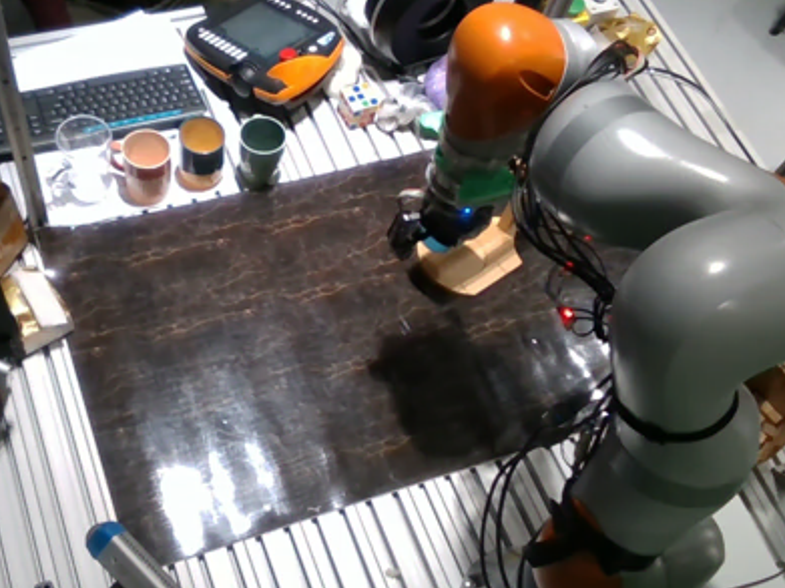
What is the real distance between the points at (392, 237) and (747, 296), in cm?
63.2
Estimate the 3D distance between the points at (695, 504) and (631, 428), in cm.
9.6
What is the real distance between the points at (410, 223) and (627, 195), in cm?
43.3
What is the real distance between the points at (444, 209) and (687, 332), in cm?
53.8
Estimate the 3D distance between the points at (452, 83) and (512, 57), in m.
0.09
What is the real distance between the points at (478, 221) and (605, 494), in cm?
52.0
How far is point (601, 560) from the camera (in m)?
0.91
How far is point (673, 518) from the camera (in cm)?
86.3
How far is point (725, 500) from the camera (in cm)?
85.2
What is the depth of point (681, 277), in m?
0.70
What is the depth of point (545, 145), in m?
0.88
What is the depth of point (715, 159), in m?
0.80
